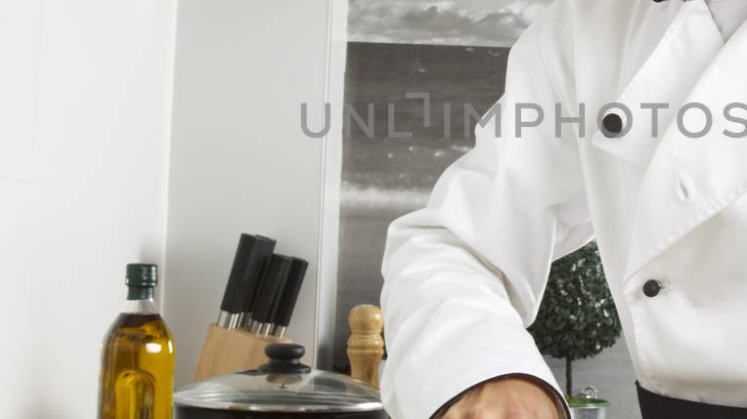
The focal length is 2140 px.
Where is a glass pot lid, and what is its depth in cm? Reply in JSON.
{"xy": [282, 388], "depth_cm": 230.2}
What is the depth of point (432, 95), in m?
3.040
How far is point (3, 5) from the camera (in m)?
2.188
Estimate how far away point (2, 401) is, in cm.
227.2
